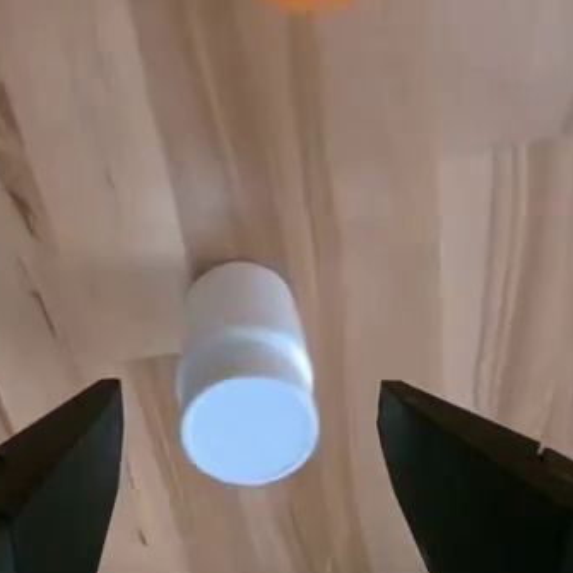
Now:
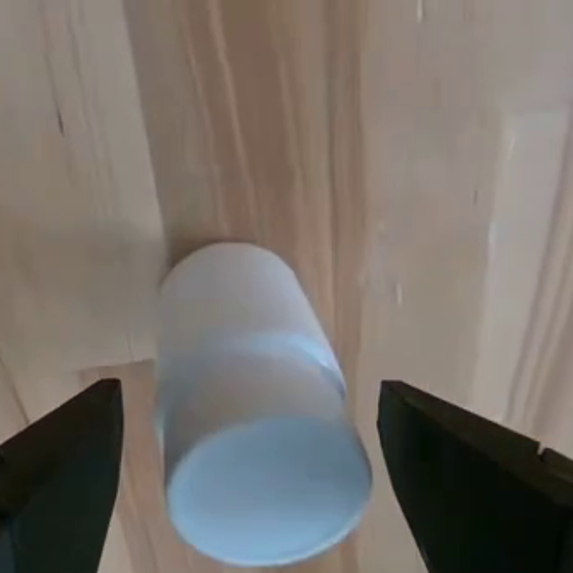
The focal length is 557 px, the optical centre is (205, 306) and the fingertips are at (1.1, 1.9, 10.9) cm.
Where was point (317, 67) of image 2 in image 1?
[292, 132]
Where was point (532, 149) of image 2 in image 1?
[466, 183]
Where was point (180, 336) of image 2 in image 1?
[195, 328]
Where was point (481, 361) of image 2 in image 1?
[445, 353]
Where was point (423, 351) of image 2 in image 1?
[395, 344]
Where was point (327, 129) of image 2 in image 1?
[304, 176]
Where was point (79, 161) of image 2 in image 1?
[124, 208]
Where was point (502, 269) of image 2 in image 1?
[453, 278]
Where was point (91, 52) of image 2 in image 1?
[129, 132]
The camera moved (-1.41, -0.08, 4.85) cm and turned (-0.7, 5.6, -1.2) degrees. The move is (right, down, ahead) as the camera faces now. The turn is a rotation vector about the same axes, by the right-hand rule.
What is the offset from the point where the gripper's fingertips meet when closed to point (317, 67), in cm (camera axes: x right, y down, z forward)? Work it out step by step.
Same point in image 1: (292, 132)
Lens distortion: small
Corrected for the turn = (292, 132) rotated by (0.7, -5.6, 1.2) degrees = (241, 128)
Disparity in x = 241 - 317 = -76 px
Pixels from centre = 241 - 205 = 36 px
Depth = (focal length × move right - pixels from centre × move ahead) / disparity = (557 × (-1.41) - 36 × 4.85) / (-76) = (-785.37 - 174.6) / (-76) = -959.97 / (-76) = 12.6 cm
Right of the camera = (x - centre x) × depth / focal length = (317 - 205) × 12.6 / 557 = 2.5 cm
Down from the camera = (y - centre y) × depth / focal length = (67 - 306) × 12.6 / 557 = -5.4 cm
From the fingertips = (right, down, depth) - fingertips = (2.5, -5.4, 12.6) - (1.1, 1.9, 10.9) = (1.4, -7.3, 1.7) cm
Between the fingers? no
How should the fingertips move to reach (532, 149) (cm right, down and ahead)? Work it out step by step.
Same point in image 1: (466, 183)
Lens distortion: small
Corrected for the turn = (466, 183) rotated by (0.7, -5.6, 1.2) degrees = (405, 186)
Disparity in x = 405 - 532 = -127 px
Pixels from centre = 405 - 205 = 200 px
Depth = (focal length × move right - pixels from centre × move ahead) / disparity = (557 × (-1.41) - 200 × 4.85) / (-127) = (-785.37 - 970) / (-127) = -1755.37 / (-127) = 13.8 cm
Right of the camera = (x - centre x) × depth / focal length = (532 - 205) × 13.8 / 557 = 8.1 cm
Down from the camera = (y - centre y) × depth / focal length = (149 - 306) × 13.8 / 557 = -3.9 cm
From the fingertips = (right, down, depth) - fingertips = (8.1, -3.9, 13.8) - (1.1, 1.9, 10.9) = (7.0, -5.8, 2.9) cm
Between the fingers? no
